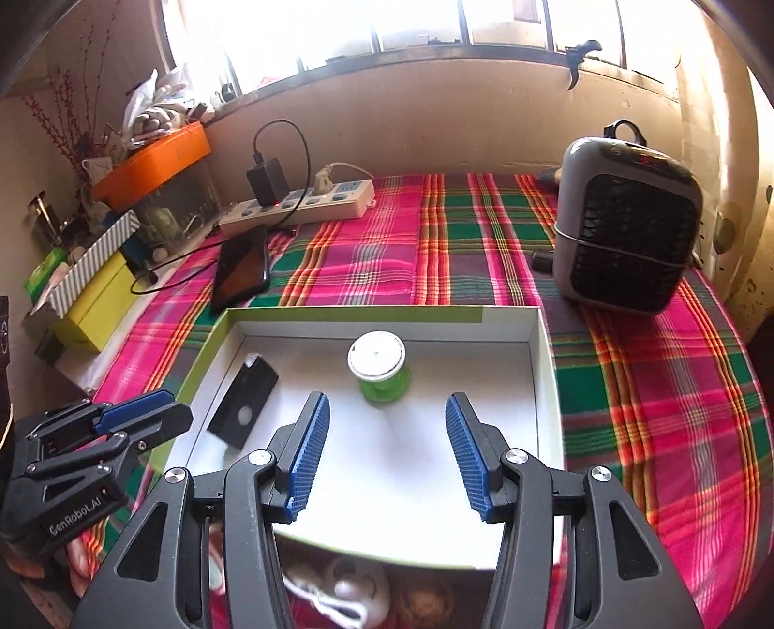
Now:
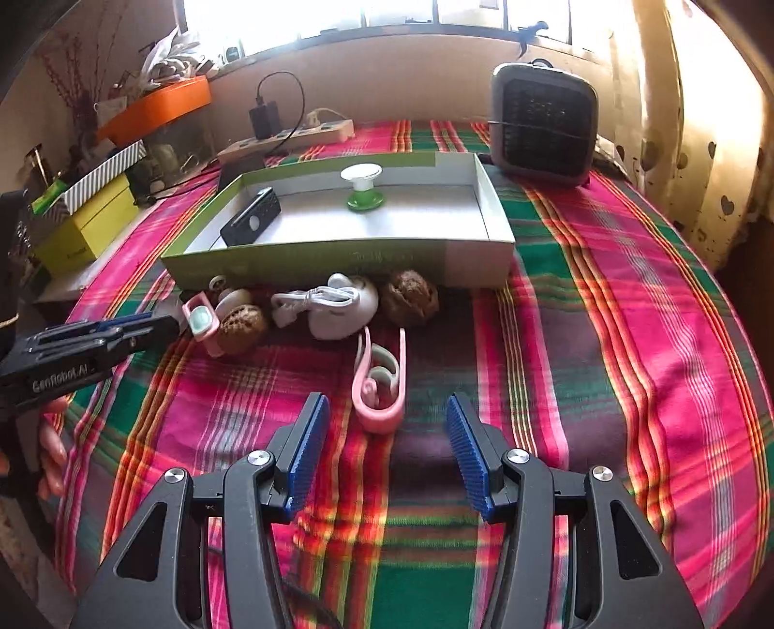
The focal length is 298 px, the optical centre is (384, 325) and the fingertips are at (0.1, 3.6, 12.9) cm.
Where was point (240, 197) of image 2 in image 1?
[231, 341]
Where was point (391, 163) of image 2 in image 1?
[422, 318]
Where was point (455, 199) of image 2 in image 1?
[506, 378]
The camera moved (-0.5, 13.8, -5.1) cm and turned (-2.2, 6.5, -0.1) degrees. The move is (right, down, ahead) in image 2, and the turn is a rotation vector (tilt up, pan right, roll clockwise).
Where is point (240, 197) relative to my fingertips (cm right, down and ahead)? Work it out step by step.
Match in image 1: (231, 341)
Lens distortion: too large to triangulate
Depth by eye ≈ 26.7 cm
Right of the camera ≈ -15.3 cm
Down from the camera ≈ -13.4 cm
Offset = (right, down, depth) - fingertips = (-15.3, -13.4, 26.7) - (0.1, 3.6, 12.9) = (-15.4, -17.0, 13.8) cm
Between the fingers? no
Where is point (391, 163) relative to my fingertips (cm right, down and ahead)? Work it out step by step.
Match in image 1: (422, 318)
Lens distortion: too large to triangulate
Depth by eye ≈ 24.9 cm
Right of the camera ≈ 0.6 cm
Down from the camera ≈ -15.0 cm
Offset = (right, down, depth) - fingertips = (0.6, -15.0, 24.9) - (0.1, 3.6, 12.9) = (0.5, -18.6, 12.0) cm
Between the fingers? no
